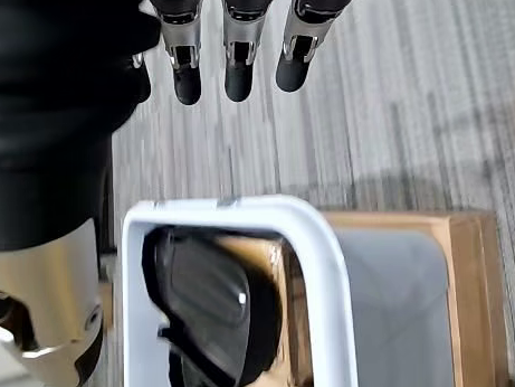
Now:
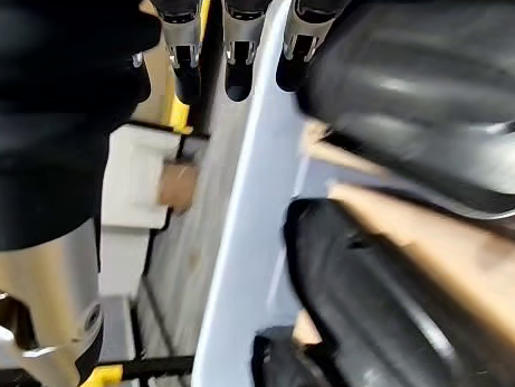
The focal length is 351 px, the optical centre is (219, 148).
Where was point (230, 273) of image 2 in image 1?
out of view
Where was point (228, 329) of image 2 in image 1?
out of view
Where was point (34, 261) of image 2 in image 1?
on the gripper
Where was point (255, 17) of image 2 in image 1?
on the gripper
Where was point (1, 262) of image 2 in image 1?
on the gripper
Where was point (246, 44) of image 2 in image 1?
on the gripper
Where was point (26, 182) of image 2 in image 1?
on the gripper
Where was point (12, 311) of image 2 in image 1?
on the gripper
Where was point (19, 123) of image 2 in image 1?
on the gripper
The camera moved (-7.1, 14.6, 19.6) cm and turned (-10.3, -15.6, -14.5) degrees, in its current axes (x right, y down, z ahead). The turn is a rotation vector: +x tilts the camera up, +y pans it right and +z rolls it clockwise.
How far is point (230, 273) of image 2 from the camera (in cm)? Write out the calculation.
Same point in image 1: out of view, so can't triangulate
Estimated depth ≈ 43.4 cm
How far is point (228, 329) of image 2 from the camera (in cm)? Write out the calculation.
Same point in image 1: out of view, so can't triangulate
Estimated depth ≈ 43.6 cm
